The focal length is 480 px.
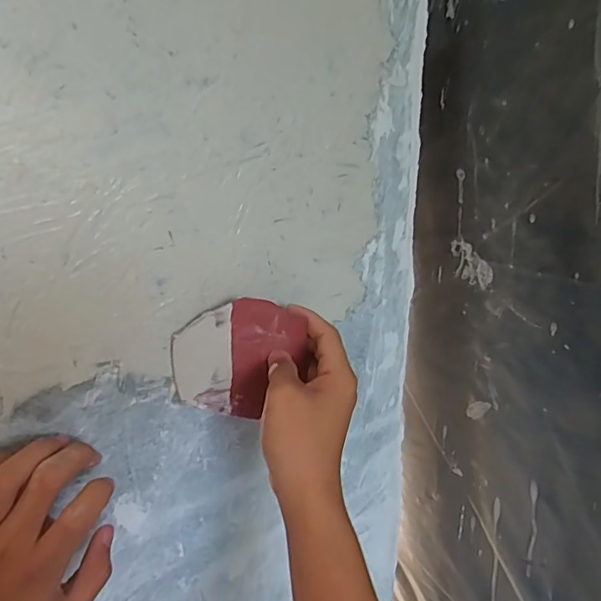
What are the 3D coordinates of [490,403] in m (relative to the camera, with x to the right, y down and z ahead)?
(0.211, 0.114, 0.533)

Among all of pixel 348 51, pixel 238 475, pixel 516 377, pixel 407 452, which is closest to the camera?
pixel 348 51

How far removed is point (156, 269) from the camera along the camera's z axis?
33.2cm

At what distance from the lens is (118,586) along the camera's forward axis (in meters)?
0.375

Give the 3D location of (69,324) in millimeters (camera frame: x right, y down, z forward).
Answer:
(-149, 15, 308)

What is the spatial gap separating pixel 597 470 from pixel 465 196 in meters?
0.288

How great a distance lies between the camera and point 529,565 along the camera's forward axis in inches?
22.07

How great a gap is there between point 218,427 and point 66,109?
25.3 centimetres

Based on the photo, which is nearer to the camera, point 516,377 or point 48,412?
point 48,412

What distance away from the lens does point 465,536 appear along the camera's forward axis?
0.632 meters

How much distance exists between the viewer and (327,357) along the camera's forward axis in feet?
1.125

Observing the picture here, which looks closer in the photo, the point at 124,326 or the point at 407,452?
the point at 124,326

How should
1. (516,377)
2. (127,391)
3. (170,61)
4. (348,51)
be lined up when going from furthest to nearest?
(516,377) → (348,51) → (127,391) → (170,61)

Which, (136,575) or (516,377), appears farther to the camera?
(516,377)

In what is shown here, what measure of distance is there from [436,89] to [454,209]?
11.5 centimetres

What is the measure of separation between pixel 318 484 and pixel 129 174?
23.0 centimetres

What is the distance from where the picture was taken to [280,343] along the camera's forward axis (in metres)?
0.369

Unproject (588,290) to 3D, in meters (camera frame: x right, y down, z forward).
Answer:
(0.243, -0.009, 0.405)

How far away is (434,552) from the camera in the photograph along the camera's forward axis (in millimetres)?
691

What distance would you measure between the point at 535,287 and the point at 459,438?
23.1 cm

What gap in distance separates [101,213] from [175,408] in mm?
154

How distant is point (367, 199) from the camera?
423 mm

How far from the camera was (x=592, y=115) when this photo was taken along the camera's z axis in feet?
1.185
